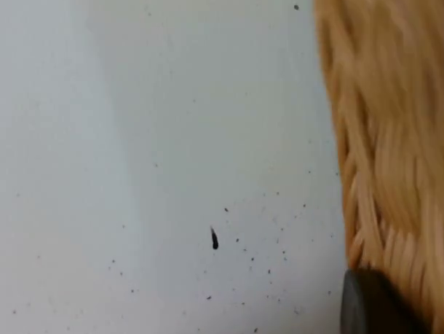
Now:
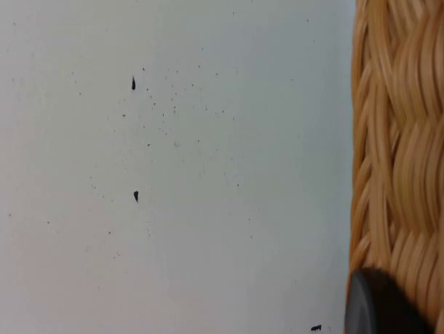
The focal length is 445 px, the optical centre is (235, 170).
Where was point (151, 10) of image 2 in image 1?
[218, 104]
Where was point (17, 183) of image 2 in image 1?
out of view
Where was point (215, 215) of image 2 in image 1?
out of view
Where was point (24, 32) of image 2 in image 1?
[13, 211]
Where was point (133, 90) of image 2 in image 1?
[215, 245]
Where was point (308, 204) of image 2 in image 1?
out of view
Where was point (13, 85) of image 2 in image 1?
[15, 313]
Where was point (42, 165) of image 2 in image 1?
out of view
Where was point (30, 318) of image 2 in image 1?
out of view
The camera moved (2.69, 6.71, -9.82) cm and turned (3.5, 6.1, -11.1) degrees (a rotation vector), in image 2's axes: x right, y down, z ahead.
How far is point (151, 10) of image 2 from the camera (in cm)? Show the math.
In image 1: (218, 104)
Lens distortion: small
Without the rotation = (218, 104) rotated by (-3.5, -6.1, 11.1) degrees = (181, 124)
Shift in y = 124 - 10 = 114 px
Pixels from centre = 124 - 170 = -46 px
Depth = (focal length · move down - pixels from centre · move ahead) / shift = (445 · 6.71 - (-46) · (-9.82)) / 114 = (2985.95 - 451.72) / 114 = 2534.23 / 114 = 22.2 cm
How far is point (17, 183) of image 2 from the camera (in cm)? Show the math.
In image 1: out of view, so can't triangulate
Depth ≈ 20.0 cm
